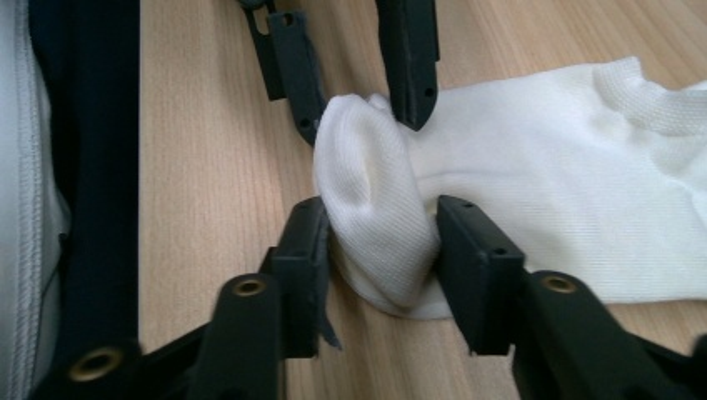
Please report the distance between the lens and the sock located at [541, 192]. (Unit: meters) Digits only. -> 0.104
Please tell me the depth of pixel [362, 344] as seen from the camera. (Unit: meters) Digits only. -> 0.103
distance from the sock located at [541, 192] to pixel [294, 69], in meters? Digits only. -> 0.078
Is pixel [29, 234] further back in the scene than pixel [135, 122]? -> no
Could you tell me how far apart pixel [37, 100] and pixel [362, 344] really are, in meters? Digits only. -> 0.169
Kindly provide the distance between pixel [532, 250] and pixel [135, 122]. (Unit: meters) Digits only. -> 0.171
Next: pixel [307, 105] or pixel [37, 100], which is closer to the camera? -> pixel [307, 105]
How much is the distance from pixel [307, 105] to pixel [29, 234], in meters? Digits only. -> 0.121
